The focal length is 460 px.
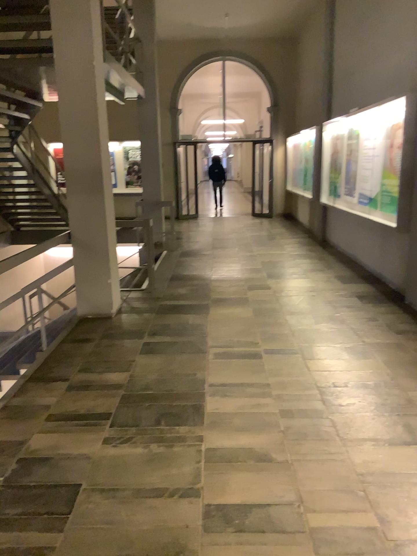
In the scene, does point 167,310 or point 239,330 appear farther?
point 167,310

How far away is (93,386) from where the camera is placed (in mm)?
3256

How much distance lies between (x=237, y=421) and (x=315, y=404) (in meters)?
0.55

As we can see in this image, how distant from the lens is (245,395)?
122 inches

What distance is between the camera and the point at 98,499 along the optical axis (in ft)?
7.02

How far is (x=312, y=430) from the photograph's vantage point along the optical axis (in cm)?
267

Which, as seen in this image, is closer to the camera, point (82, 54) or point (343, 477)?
point (343, 477)

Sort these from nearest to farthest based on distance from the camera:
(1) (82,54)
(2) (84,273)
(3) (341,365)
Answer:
(3) (341,365) < (1) (82,54) < (2) (84,273)

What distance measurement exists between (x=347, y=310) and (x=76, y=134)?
127 inches

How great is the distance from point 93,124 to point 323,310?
116 inches

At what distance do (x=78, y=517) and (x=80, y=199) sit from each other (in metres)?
3.13

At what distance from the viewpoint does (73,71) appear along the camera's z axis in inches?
170

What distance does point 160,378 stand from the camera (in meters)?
3.38

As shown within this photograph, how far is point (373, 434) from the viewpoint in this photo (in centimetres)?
262

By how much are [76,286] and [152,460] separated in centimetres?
277

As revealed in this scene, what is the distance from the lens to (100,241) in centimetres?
462

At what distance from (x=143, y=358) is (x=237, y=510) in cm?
184

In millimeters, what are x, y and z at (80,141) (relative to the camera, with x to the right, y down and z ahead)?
(-1215, -1248, 4418)

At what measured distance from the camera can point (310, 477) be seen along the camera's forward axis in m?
2.26

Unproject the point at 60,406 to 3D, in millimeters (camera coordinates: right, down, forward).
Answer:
(-949, 868, 2992)

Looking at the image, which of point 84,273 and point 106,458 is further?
point 84,273

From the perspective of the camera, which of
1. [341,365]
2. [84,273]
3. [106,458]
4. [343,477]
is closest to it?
[343,477]

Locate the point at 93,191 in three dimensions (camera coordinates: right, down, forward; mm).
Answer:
(-1110, -785, 4496)
